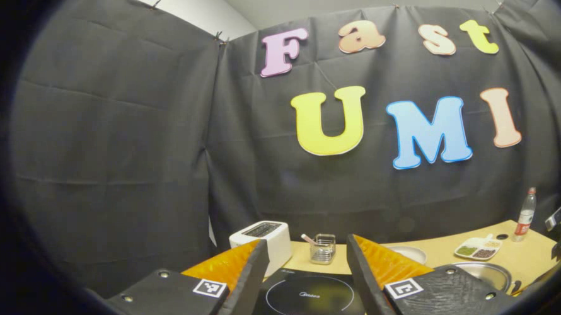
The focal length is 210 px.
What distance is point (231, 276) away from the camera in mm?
100

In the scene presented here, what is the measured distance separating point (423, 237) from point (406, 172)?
37.8 cm

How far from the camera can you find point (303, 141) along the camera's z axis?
903mm

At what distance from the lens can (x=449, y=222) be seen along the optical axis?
629 mm

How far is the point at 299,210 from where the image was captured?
35.76 inches

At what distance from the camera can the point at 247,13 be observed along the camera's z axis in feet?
6.392

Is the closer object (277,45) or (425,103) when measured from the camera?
(425,103)

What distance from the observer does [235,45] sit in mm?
1208

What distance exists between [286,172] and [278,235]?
0.365 metres

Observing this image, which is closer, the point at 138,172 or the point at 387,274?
the point at 387,274

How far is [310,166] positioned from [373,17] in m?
1.048

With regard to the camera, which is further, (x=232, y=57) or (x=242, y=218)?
(x=232, y=57)

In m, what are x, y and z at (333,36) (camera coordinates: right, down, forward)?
(0.272, -0.765, 0.904)

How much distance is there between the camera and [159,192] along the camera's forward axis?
0.836 m

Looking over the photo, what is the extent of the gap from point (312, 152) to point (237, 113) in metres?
0.488

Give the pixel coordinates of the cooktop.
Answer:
(309,303)

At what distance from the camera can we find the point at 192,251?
889mm

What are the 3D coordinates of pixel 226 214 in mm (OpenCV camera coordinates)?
(-302, 356, 1046)
